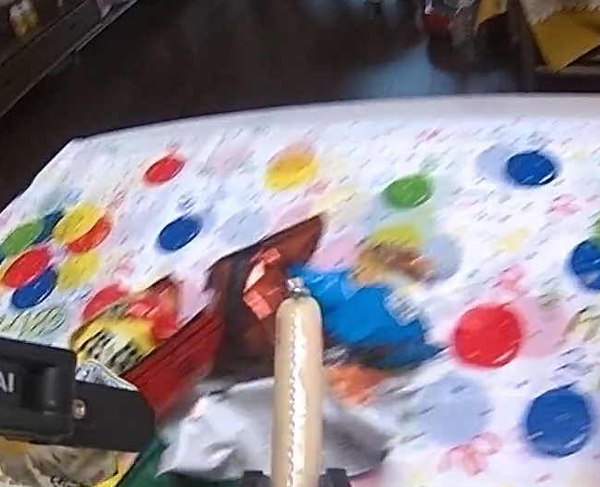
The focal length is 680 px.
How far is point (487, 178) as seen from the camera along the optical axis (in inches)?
19.50

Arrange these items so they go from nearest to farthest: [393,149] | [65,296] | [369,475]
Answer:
[369,475], [65,296], [393,149]

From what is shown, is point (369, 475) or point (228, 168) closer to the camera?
point (369, 475)

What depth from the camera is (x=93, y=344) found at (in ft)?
1.133

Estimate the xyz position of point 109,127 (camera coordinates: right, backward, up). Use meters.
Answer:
(-0.706, -2.474, 0.443)

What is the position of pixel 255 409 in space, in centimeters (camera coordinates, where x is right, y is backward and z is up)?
(-2.1, -31.4, -7.8)

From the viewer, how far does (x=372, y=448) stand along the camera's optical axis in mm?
303

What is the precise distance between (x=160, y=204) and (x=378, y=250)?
209mm

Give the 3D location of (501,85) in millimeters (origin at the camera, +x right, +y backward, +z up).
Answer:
(649, -2125, 524)

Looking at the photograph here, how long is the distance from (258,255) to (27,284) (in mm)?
236

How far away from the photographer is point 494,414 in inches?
13.04

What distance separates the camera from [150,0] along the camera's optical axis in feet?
12.545

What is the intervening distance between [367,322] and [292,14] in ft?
9.596

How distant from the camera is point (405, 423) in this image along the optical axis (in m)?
0.339

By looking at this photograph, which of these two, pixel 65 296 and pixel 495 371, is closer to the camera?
pixel 495 371

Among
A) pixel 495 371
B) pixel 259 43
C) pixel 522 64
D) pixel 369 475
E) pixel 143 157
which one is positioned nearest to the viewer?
pixel 369 475

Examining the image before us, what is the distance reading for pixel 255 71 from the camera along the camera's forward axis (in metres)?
2.608

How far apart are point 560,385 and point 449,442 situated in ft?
0.221

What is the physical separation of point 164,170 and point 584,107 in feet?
1.229

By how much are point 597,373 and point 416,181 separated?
0.222m

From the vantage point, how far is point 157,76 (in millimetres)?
2784

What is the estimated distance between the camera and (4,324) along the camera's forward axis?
0.483 metres

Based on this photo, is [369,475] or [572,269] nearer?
[369,475]
